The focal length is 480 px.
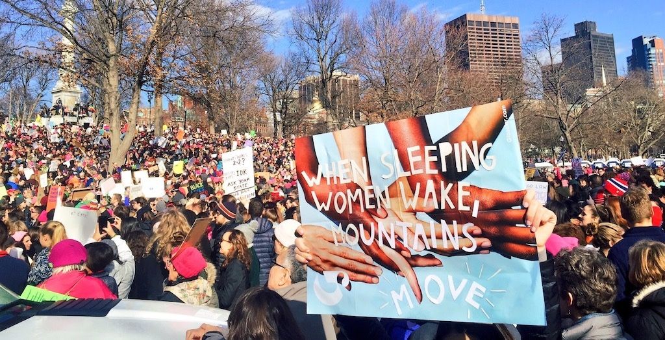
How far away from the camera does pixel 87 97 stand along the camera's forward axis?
67000mm

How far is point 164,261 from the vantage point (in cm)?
418

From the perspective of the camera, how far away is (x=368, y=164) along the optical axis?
2.45 metres

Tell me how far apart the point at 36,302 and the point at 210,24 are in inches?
735

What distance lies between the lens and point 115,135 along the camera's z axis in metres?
19.4

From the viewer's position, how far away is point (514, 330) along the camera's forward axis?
7.97 feet

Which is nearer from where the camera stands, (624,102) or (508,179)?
(508,179)

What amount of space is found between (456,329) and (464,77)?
2759 cm

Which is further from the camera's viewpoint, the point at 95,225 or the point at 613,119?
the point at 613,119

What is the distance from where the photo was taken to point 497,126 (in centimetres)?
207

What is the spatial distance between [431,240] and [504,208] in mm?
385

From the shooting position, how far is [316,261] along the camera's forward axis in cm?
265

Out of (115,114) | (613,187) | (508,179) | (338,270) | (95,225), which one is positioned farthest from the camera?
(115,114)

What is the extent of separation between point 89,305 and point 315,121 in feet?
218

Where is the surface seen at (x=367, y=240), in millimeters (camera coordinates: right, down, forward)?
(181, 369, 2518)

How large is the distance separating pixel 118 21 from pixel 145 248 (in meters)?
16.9

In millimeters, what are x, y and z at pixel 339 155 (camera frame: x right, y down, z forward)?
(36, -79, 2549)

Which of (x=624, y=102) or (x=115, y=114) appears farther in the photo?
(x=624, y=102)

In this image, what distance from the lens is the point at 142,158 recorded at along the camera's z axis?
75.7 ft

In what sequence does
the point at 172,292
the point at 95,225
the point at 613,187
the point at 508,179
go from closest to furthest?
the point at 508,179, the point at 172,292, the point at 95,225, the point at 613,187

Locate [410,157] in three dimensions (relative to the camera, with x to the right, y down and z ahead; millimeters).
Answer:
(377, -59, 2328)

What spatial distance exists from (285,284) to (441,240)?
1.42 metres

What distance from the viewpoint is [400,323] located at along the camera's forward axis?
2904 mm
